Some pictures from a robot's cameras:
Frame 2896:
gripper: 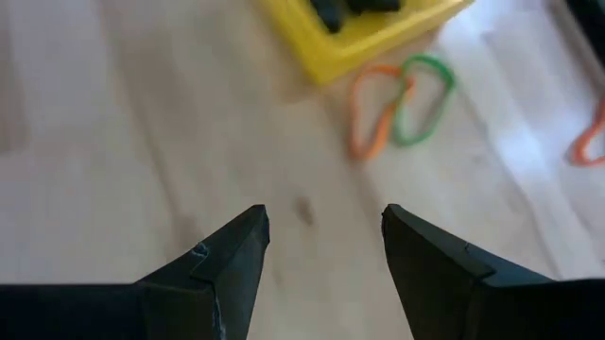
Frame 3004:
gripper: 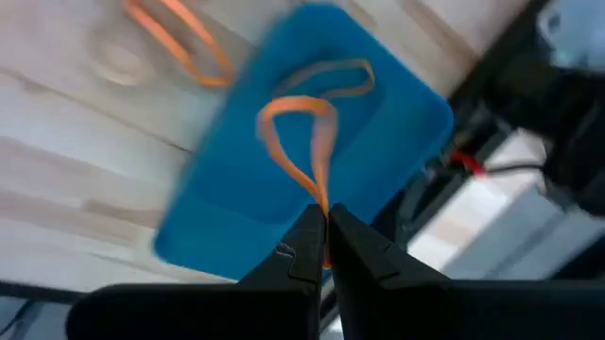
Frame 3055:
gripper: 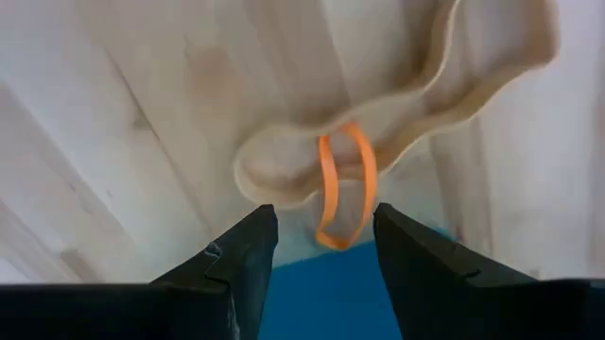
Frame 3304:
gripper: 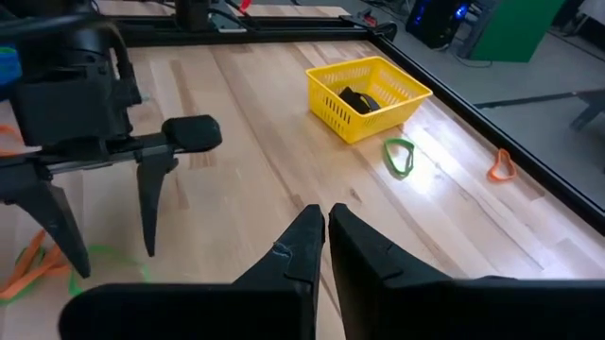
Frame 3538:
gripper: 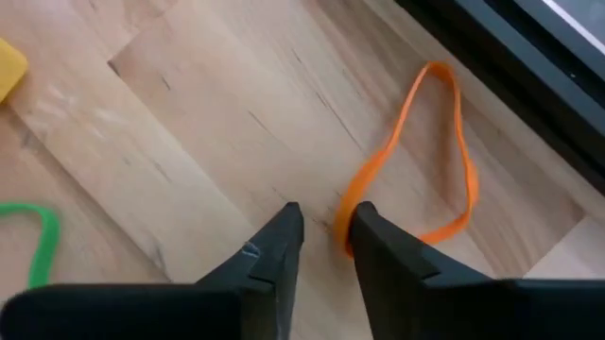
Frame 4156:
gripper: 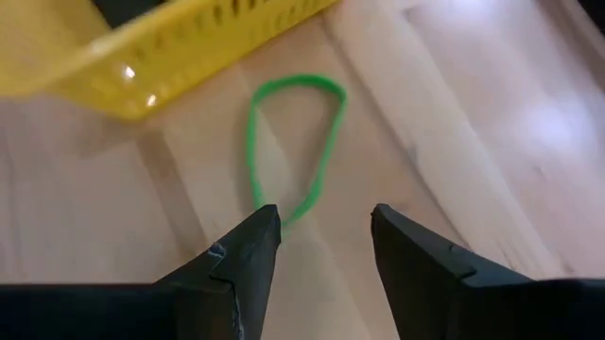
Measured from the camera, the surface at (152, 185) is 13.2 centimetres away.
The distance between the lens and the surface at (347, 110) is 14.7 centimetres.
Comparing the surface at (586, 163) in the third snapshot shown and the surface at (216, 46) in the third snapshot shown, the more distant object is the surface at (586, 163) in the third snapshot shown.
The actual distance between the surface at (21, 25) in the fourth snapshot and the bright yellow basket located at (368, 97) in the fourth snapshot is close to 38.4 centimetres.
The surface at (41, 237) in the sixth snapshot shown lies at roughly 12.4 centimetres from the camera.
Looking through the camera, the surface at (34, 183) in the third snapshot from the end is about 19.6 centimetres away.
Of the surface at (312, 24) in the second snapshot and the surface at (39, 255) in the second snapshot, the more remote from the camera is the surface at (39, 255) in the second snapshot.
